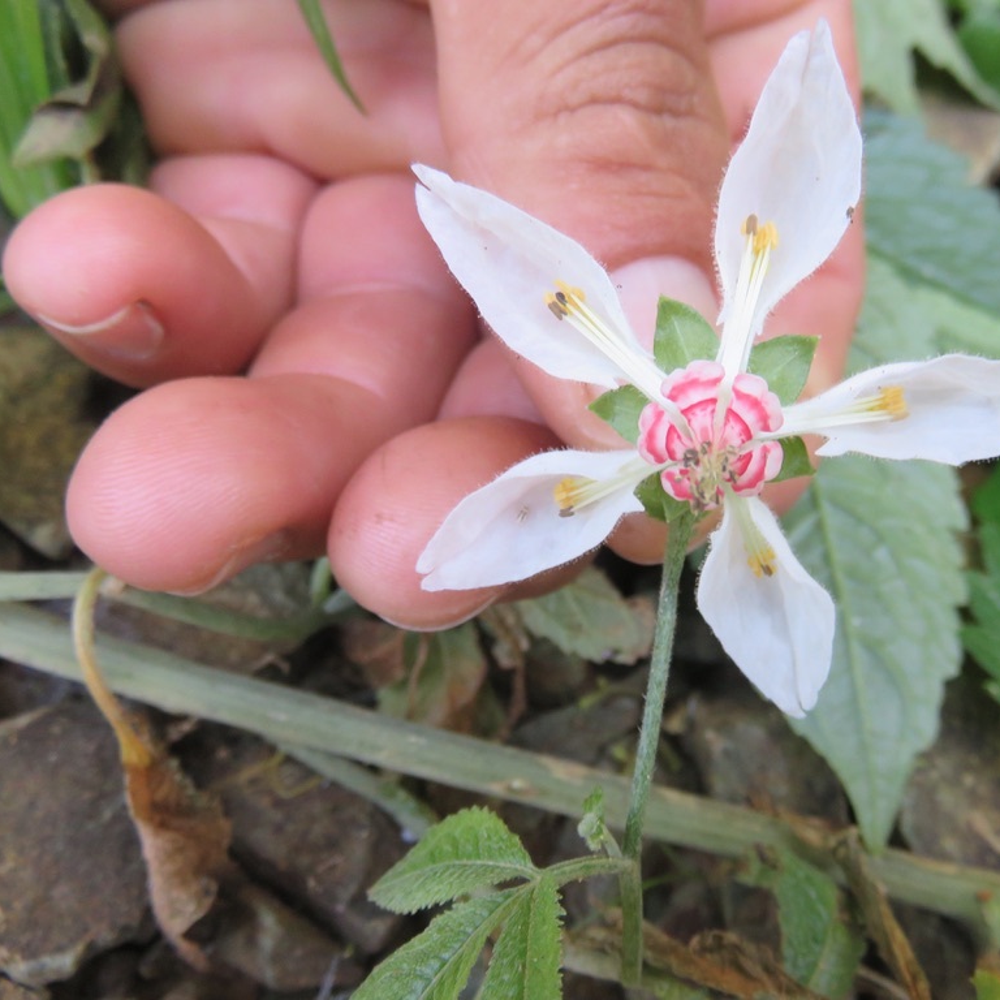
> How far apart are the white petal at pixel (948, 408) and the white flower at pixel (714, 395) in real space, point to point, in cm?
1.8 centimetres.
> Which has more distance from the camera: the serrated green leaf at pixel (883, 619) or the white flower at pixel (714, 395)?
The serrated green leaf.
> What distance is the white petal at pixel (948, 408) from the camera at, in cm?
11.3 centimetres.
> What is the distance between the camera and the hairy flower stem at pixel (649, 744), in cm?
11.1 centimetres.
